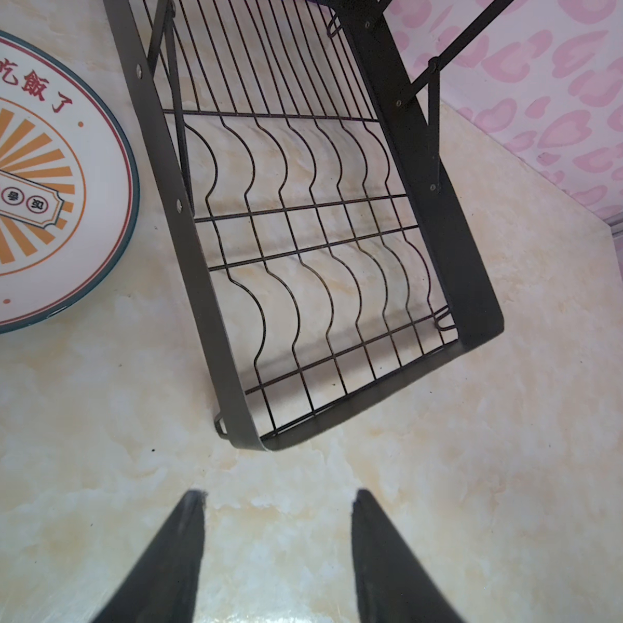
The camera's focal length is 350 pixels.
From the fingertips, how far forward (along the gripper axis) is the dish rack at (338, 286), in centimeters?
Approximately 24.8 cm
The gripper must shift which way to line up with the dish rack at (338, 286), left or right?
Right
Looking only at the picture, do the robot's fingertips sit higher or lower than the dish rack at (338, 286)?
Lower
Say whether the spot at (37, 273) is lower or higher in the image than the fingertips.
Higher
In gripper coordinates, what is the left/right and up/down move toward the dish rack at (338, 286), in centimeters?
Right by 5.9 cm, down by 4.5 cm
